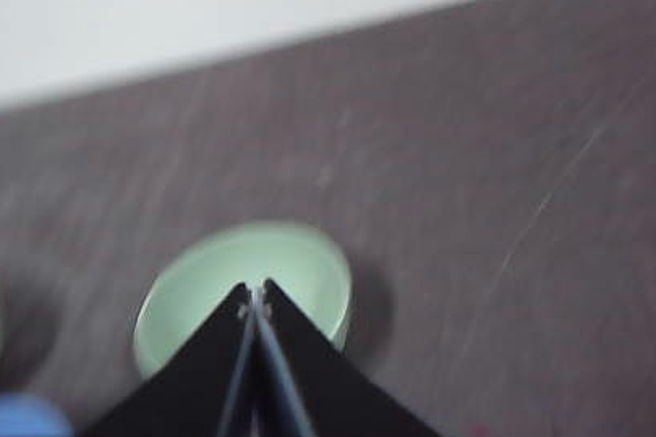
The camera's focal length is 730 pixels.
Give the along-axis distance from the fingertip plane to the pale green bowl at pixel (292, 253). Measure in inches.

Roughly 11.3in.

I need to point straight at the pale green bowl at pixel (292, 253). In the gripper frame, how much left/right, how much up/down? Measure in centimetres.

2.4cm to the right; 14.6cm down.

